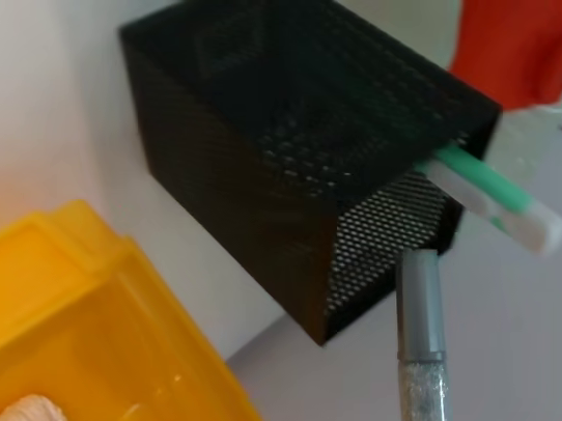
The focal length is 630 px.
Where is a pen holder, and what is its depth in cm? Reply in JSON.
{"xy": [281, 155], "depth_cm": 18.2}
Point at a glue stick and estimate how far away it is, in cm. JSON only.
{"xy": [500, 203], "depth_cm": 20.2}
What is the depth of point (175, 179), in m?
0.250
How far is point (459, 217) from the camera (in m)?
0.235
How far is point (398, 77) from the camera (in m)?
0.203
